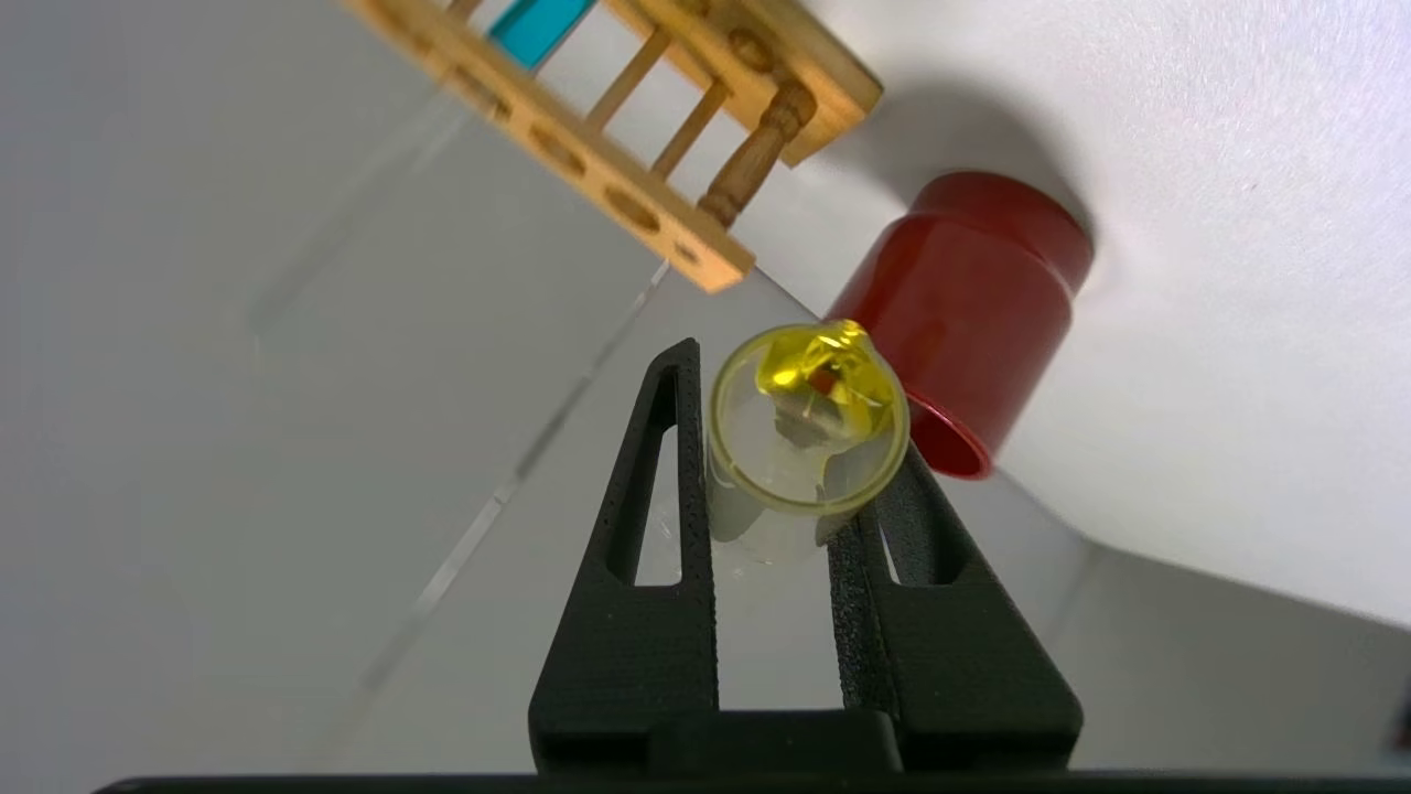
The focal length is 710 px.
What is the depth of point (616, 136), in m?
0.421
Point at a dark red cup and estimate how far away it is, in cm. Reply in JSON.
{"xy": [967, 279], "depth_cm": 24.1}
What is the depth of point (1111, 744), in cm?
58.9
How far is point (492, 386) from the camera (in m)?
0.426
